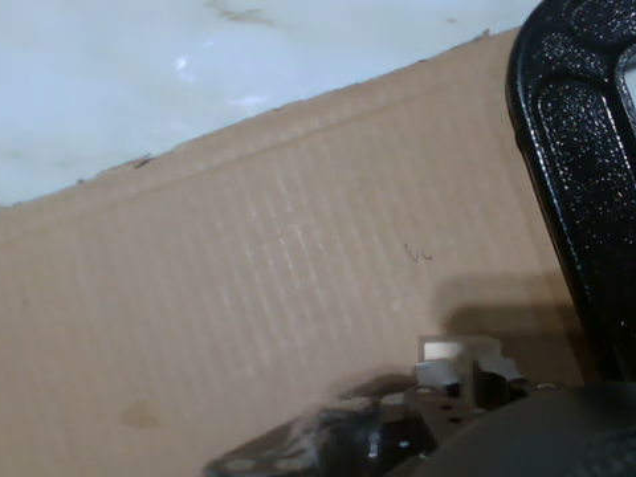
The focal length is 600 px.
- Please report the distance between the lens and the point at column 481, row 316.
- approx. 10.2 inches
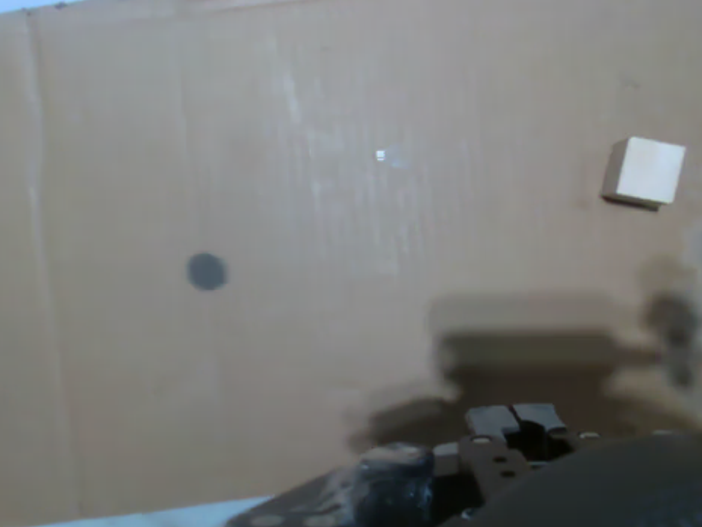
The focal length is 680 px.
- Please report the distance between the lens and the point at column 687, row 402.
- approx. 13.6 inches
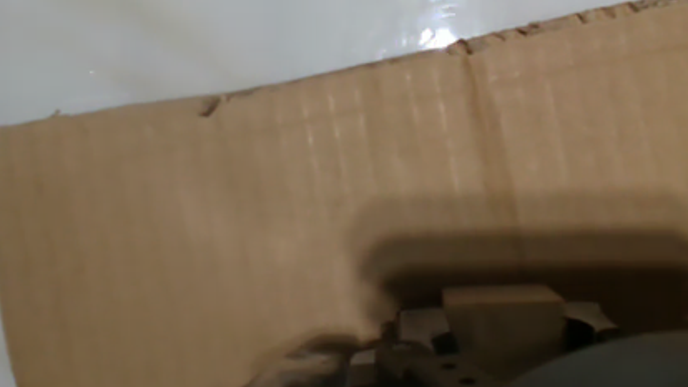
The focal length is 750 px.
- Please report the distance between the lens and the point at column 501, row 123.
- approx. 8.5 inches
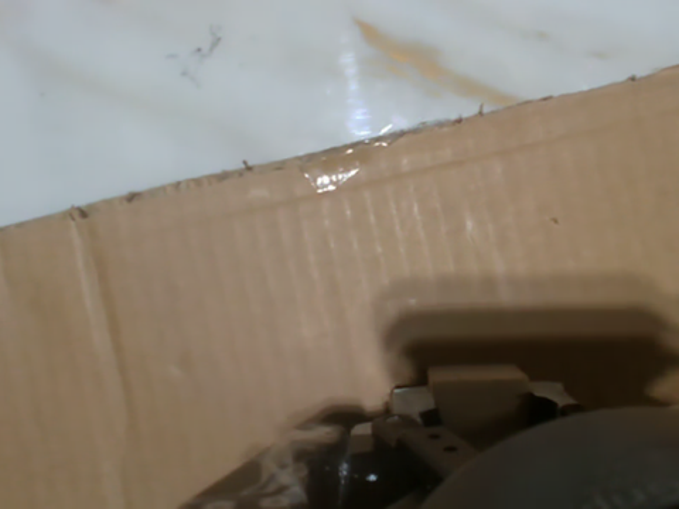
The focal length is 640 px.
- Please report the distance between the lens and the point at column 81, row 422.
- approx. 9.0 inches
